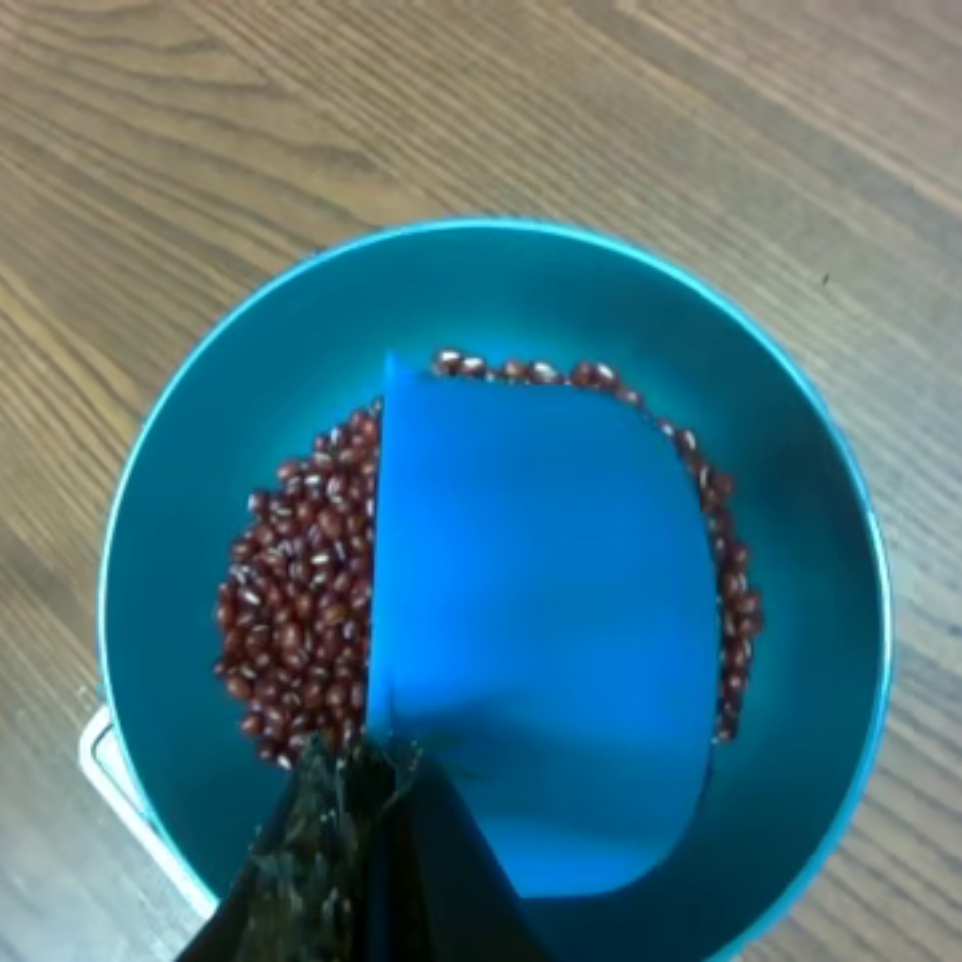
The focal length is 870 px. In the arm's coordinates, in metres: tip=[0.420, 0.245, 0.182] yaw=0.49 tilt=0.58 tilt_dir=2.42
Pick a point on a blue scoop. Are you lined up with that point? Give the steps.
Blue scoop: pixel (546, 575)
Where the gripper would land: (528, 651)
Offset right in the picture ≈ 0.016 m
Offset up in the picture ≈ 0.024 m
Picture right, in the arm's axes = (cos(yaw), sin(yaw)) = (cos(0.49), sin(0.49)) = (0.882, 0.471)
Picture up, in the arm's axes = (-sin(yaw), cos(yaw)) = (-0.471, 0.882)
Move = offset right × picture right + offset up × picture up = 0.016 × (0.882, 0.471) + 0.024 × (-0.471, 0.882) = (0.003, 0.029) m
New position = tip + move = (0.420, 0.245) + (0.003, 0.029) = (0.423, 0.274) m
Length of the move = √(0.003² + 0.029²) = 0.029 m
Lined up (within 0.02 m)? 0.029 ≥ 0.02, so no
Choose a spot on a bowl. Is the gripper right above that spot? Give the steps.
Bowl: pixel (498, 289)
Where the gripper would land: (528, 651)
Offset right in the picture ≈ 0.001 m
Offset up in the picture ≈ 0.093 m
Picture right, in the arm's axes = (cos(yaw), sin(yaw)) = (cos(0.49), sin(0.49)) = (0.882, 0.471)
Picture up, in the arm's axes = (-sin(yaw), cos(yaw)) = (-0.471, 0.882)
Move = offset right × picture right + offset up × picture up = 0.001 × (0.882, 0.471) + 0.093 × (-0.471, 0.882) = (-0.043, 0.082) m
New position = tip + move = (0.420, 0.245) + (-0.043, 0.082) = (0.377, 0.327) m
Length of the move = √((-0.043)² + 0.082²) = 0.093 m
Lined up (within 0.02 m)? 0.093 ≥ 0.02, so no
